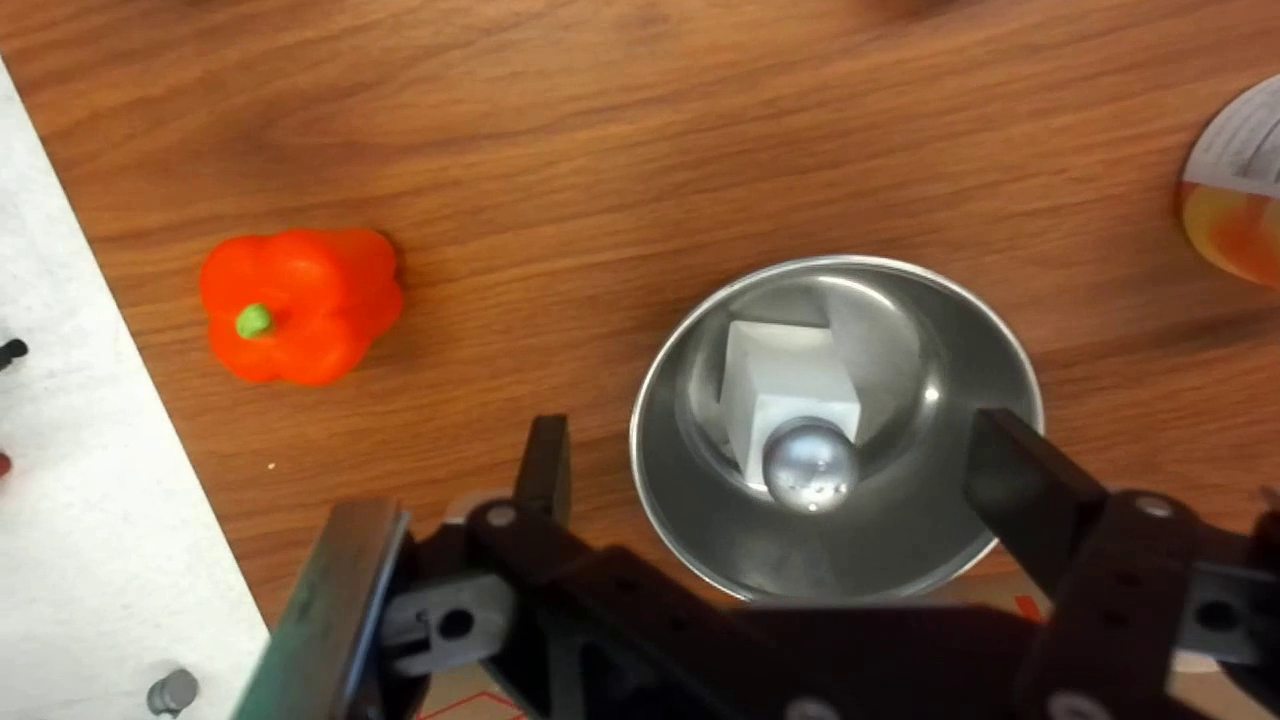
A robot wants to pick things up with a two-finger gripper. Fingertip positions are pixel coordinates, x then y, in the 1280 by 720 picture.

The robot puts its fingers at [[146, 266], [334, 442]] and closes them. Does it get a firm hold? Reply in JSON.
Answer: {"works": false, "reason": "slips"}

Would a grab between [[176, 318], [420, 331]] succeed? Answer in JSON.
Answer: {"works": true}

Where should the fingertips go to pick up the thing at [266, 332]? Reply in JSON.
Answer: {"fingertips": [[279, 201], [309, 395]]}

